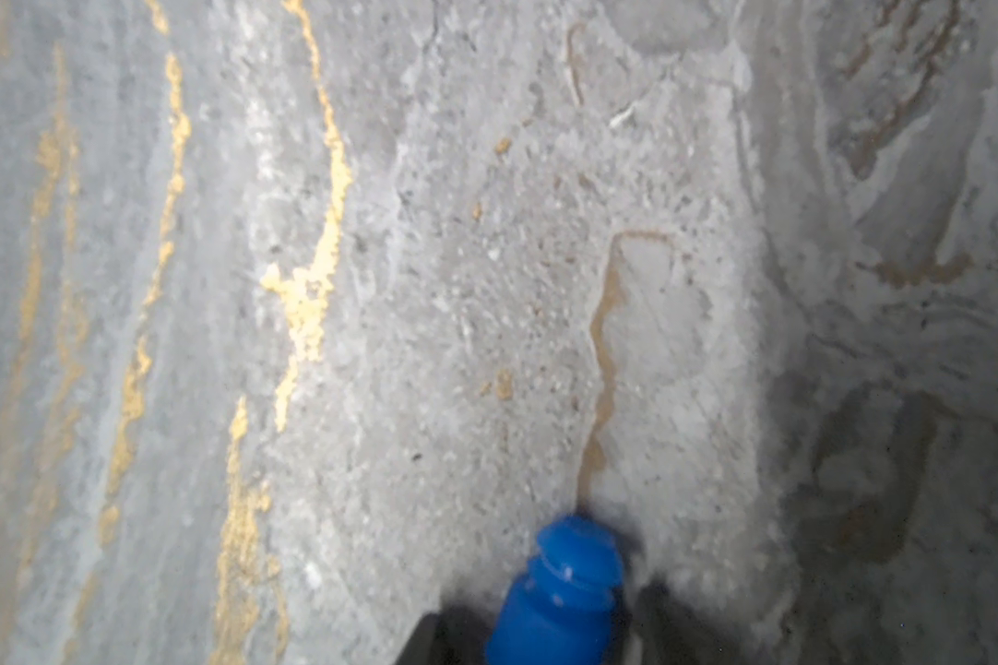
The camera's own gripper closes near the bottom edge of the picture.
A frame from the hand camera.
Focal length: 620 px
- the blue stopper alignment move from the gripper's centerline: 1mm to the left / 13mm up.
